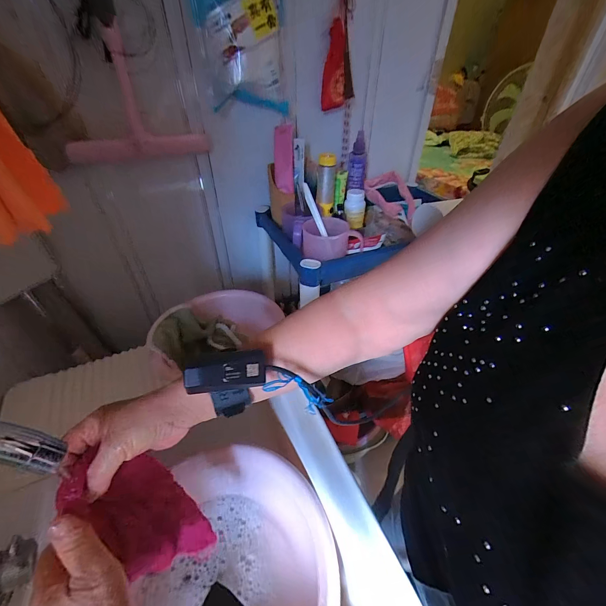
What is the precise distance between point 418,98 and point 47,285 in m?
0.983

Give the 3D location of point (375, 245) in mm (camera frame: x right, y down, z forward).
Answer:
(138, -109, 572)

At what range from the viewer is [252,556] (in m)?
0.476

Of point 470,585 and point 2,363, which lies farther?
point 2,363

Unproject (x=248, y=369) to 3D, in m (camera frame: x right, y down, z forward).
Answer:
(-0.049, 0.059, 0.267)

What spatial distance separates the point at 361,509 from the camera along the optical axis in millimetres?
406

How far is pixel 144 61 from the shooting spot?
2.034 feet

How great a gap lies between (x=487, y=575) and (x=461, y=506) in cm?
3.5

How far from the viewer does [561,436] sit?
0.162 metres

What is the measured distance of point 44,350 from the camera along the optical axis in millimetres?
615

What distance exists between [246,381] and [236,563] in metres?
0.399

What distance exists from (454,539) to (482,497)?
38mm

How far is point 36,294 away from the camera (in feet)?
1.962

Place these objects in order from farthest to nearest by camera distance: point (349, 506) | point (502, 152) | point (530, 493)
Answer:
point (502, 152), point (349, 506), point (530, 493)

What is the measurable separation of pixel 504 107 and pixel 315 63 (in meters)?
1.467

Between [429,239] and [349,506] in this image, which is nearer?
[429,239]

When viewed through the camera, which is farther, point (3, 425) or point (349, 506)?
point (349, 506)

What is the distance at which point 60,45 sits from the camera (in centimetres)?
43.7

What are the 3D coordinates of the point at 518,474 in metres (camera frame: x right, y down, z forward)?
(0.127, 0.101, 0.176)

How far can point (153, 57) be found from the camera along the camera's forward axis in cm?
59.3

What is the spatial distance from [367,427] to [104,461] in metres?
0.912

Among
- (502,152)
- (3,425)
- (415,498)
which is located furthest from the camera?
(502,152)

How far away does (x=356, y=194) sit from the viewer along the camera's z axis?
689 mm
